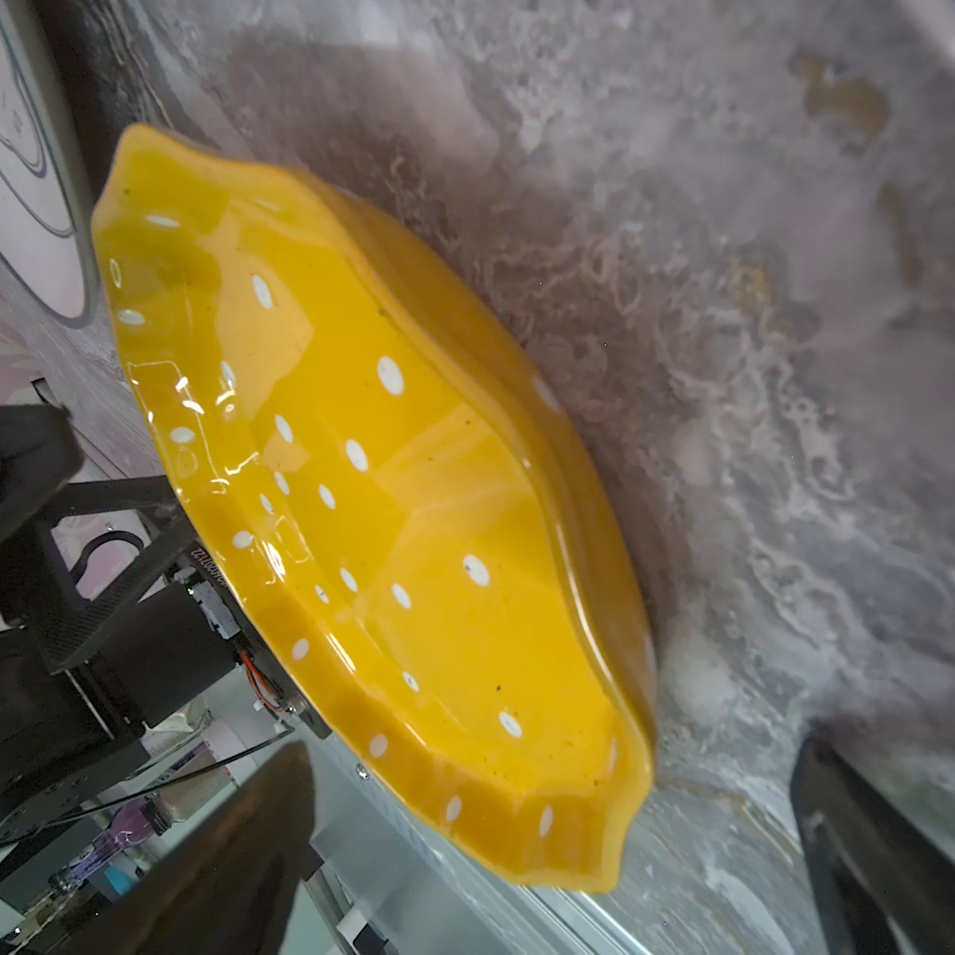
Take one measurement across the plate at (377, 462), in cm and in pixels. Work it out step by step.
True size ≈ 15.0 cm
Edge pixels: (178, 140), (619, 862)
Size in the image = sqrt((619 - 178)^2 + (862 - 140)^2) = 846 px
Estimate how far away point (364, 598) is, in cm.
17.3
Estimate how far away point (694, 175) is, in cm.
6.7
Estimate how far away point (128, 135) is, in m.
0.10
